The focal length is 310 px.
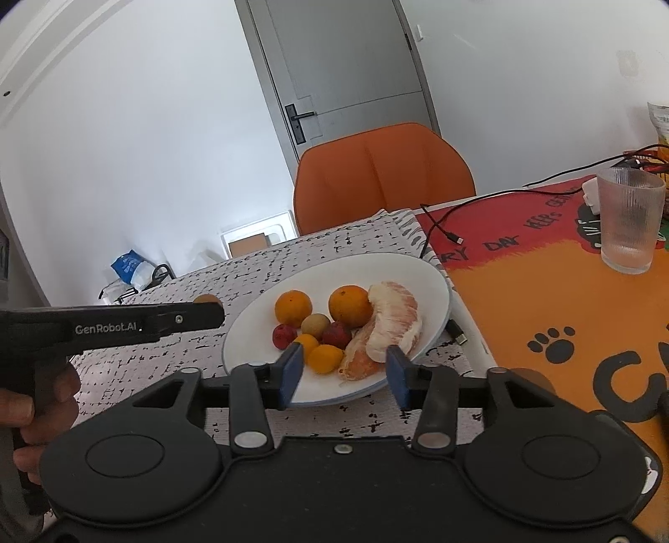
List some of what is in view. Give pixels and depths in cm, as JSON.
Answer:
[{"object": "small brown fruit", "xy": [315, 326], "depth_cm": 28.1}, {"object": "plate", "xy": [430, 272], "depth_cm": 28.0}]

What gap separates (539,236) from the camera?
361mm

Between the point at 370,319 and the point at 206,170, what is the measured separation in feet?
5.802

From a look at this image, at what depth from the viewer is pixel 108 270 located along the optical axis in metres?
1.920

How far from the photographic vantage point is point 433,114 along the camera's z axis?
156.6 centimetres

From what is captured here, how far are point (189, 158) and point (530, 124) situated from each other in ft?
5.803

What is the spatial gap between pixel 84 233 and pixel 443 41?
2648 millimetres

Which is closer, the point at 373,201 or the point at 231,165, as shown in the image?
the point at 373,201

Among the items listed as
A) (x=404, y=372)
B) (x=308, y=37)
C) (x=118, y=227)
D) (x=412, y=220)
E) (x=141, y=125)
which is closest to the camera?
(x=404, y=372)

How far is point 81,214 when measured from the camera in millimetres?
1702

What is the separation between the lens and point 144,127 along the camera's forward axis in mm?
1507

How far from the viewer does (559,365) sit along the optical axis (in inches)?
7.43

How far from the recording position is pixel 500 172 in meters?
1.100

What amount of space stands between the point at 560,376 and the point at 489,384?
16.1 cm

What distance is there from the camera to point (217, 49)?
133.9cm

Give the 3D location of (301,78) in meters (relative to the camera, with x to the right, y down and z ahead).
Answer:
(-0.236, -1.092, 1.464)

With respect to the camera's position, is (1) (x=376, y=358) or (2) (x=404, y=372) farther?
(1) (x=376, y=358)

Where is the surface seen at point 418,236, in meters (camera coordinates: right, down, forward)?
(0.103, -0.056, 0.423)
